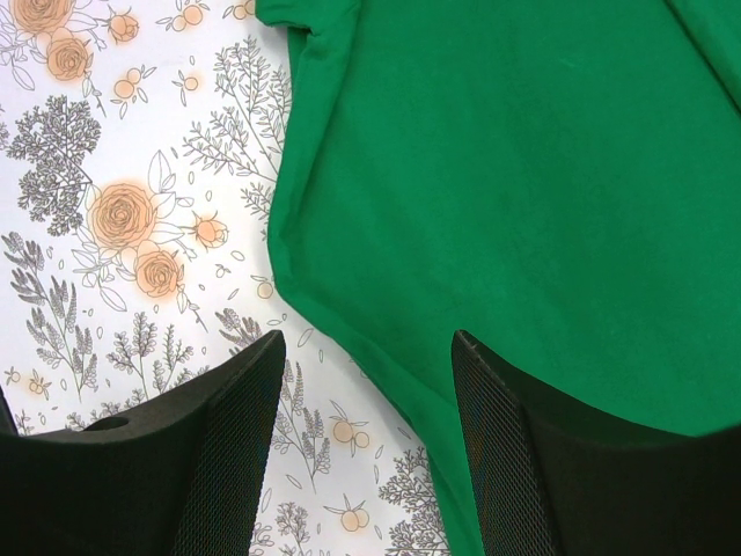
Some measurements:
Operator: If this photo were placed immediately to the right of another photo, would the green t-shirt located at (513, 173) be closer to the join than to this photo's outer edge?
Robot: No
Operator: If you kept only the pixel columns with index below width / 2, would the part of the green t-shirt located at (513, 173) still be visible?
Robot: No
